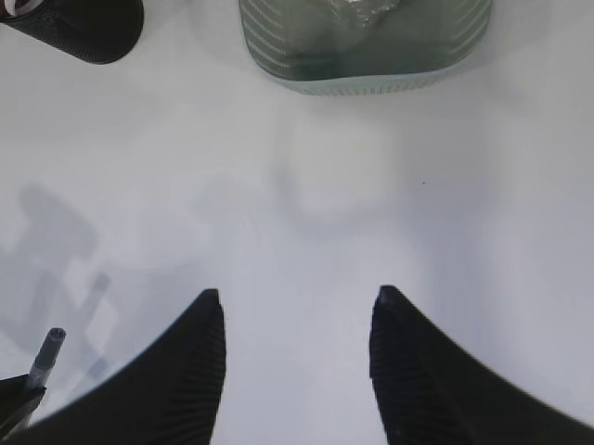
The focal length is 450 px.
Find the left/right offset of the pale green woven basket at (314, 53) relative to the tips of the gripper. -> Roughly 0.02 m right.
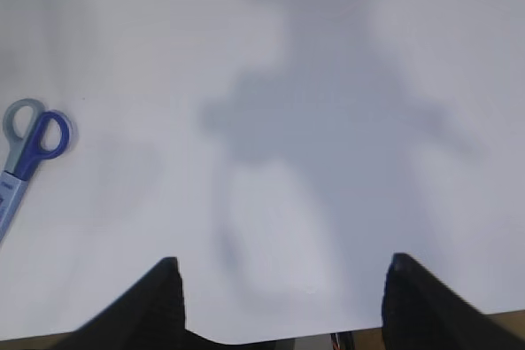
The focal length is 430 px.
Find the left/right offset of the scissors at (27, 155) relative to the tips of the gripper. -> Roughly 0.18 m left.
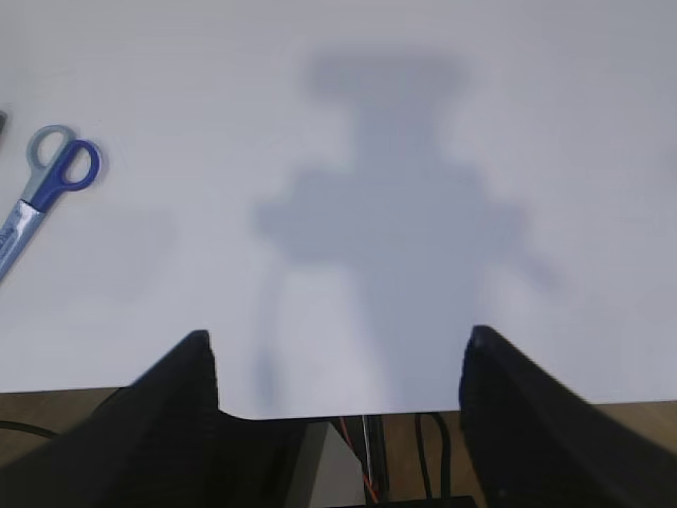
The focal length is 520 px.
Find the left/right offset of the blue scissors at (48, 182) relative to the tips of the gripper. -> Roughly 0.18 m left.
